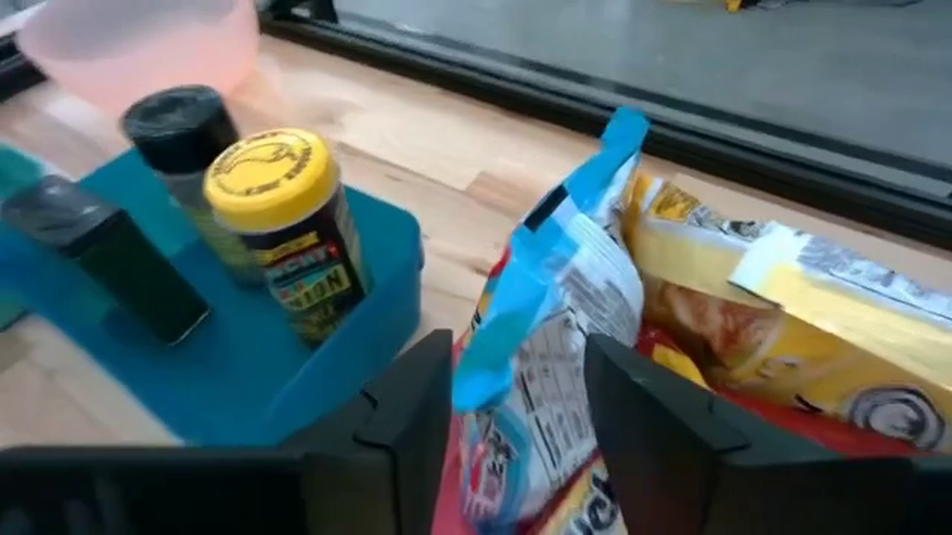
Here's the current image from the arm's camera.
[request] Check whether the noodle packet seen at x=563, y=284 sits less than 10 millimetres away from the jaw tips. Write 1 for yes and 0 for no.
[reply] 0
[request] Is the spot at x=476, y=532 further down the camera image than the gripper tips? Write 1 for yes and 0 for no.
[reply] 1.
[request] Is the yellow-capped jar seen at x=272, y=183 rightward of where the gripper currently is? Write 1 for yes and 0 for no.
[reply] 0
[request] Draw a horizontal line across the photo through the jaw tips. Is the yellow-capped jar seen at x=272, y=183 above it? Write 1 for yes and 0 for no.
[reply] 1.
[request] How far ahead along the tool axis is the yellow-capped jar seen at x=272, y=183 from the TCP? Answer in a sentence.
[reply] Measured along the approach axis, the fingertips are short of the yellow-capped jar seen at x=272, y=183 by 78 millimetres.
